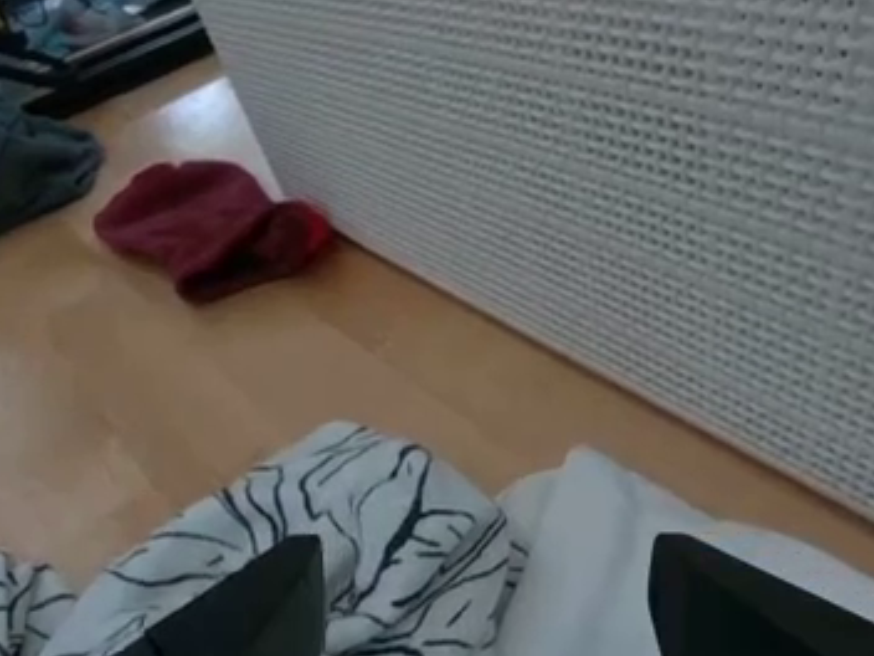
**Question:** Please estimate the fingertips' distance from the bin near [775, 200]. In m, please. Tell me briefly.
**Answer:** About 0.10 m from the bin near [775, 200].

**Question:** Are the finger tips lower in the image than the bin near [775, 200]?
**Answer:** Yes.

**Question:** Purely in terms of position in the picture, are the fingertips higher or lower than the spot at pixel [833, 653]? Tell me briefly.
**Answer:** In the picture, the fingertips appear higher than the spot at pixel [833, 653].

